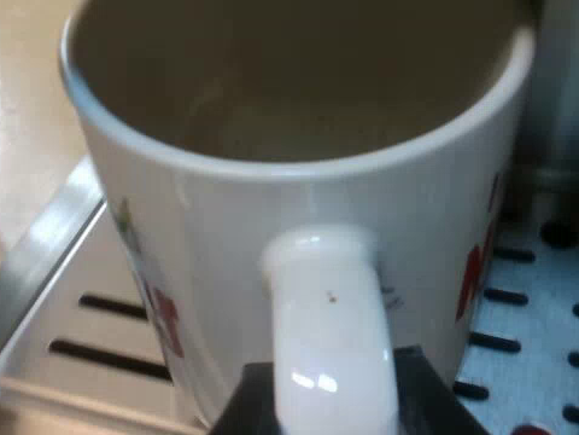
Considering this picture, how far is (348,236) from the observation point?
10.9 centimetres

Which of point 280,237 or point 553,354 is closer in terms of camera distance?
point 280,237

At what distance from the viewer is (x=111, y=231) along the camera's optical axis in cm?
22.9

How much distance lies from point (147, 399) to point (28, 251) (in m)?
0.07

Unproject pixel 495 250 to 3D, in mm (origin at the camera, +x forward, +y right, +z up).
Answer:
(214, 61, -10)

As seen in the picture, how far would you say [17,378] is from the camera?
0.20 meters

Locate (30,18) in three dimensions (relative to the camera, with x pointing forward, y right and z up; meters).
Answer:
(0.424, -0.142, 0.109)

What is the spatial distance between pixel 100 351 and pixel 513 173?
134mm

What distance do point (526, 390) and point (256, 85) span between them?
0.10m

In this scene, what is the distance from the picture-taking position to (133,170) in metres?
0.11

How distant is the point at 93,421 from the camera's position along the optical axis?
0.18 metres

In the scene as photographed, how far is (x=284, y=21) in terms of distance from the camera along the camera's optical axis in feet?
0.56

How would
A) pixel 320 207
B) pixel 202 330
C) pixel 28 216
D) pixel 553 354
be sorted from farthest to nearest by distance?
pixel 28 216 > pixel 553 354 > pixel 202 330 > pixel 320 207

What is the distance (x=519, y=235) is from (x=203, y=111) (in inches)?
4.09

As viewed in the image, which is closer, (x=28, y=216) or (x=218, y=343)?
(x=218, y=343)

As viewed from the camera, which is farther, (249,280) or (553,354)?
(553,354)

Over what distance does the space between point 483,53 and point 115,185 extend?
7.5 centimetres

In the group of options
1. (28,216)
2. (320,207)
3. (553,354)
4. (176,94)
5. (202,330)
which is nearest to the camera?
(320,207)

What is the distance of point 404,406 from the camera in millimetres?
92

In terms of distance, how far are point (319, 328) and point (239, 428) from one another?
18mm

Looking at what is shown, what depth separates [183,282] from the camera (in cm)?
12.7

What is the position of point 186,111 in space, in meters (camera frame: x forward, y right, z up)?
(0.167, -0.023, 0.023)

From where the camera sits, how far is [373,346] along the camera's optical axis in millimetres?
95
